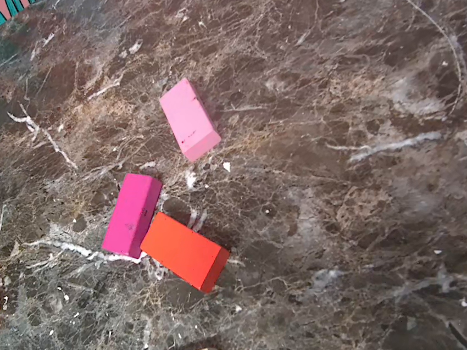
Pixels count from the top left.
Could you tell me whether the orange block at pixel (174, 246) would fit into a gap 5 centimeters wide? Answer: yes
